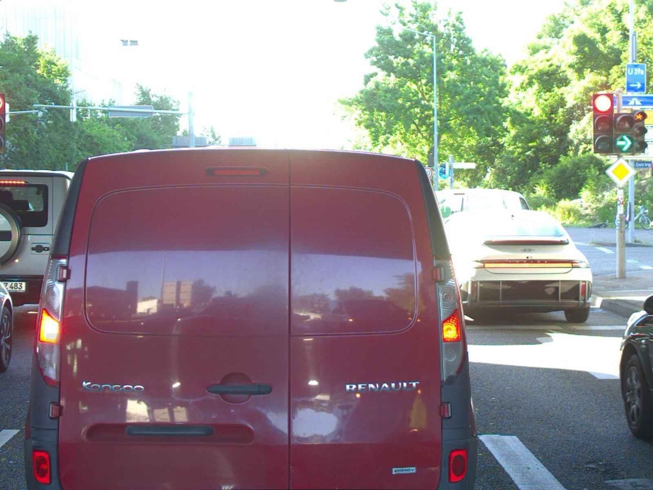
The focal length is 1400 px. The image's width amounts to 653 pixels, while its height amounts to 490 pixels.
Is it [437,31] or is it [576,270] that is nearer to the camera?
[576,270]

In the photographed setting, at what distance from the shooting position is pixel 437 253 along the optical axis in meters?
5.18

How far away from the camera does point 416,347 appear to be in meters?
5.12

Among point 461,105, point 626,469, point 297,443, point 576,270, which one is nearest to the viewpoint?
point 297,443

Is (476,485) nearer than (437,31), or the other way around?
(476,485)

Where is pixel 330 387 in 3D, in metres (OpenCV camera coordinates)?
(0.02, 0.51, 5.10)

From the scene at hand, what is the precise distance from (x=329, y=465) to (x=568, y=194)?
247 feet

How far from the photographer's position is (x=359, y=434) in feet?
16.6

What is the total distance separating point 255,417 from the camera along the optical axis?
5.07m

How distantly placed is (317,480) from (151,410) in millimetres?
655

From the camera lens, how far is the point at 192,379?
5020mm

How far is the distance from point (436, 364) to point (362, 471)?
1.57 feet

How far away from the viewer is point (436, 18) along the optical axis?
74727mm

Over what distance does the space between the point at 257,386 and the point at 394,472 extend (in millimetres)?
593

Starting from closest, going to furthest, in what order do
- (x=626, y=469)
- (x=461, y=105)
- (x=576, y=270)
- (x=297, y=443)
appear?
(x=297, y=443) < (x=626, y=469) < (x=576, y=270) < (x=461, y=105)

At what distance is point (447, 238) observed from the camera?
5.17 metres

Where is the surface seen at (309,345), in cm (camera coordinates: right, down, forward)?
(-6, 36, 506)

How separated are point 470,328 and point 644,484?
10.5ft

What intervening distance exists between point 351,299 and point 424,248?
33cm

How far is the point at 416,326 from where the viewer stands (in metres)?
5.14

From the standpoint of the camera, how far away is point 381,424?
16.7 ft

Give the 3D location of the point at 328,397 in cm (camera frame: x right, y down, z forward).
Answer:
(1, 55, 508)

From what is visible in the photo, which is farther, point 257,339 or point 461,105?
point 461,105
